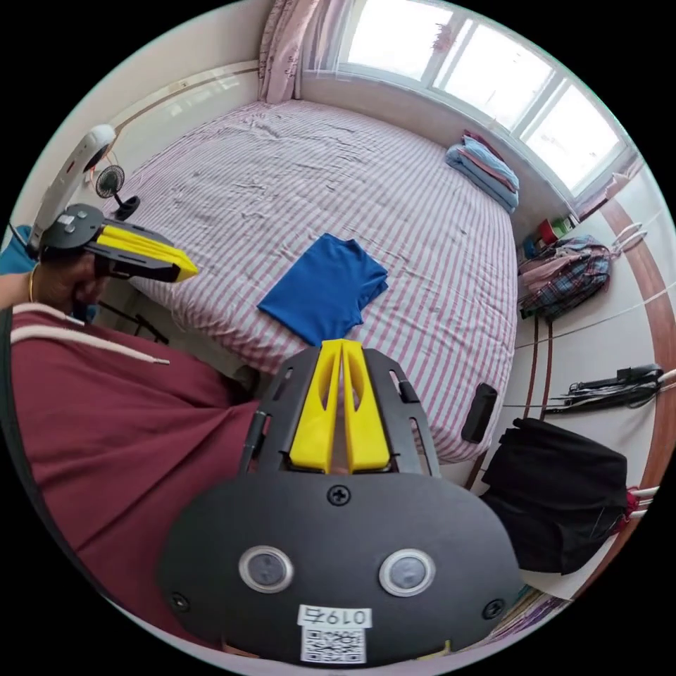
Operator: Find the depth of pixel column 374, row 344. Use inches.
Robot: Approximately 27.0 in.
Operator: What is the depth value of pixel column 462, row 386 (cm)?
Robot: Maybe 71.0 cm.
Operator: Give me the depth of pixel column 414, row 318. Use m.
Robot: Roughly 0.746 m.
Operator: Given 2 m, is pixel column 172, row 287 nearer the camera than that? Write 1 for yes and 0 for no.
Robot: 1
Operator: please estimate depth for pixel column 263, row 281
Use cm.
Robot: I'd say 70.3 cm.
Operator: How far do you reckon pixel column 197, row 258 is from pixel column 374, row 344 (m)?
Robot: Roughly 0.834 m.
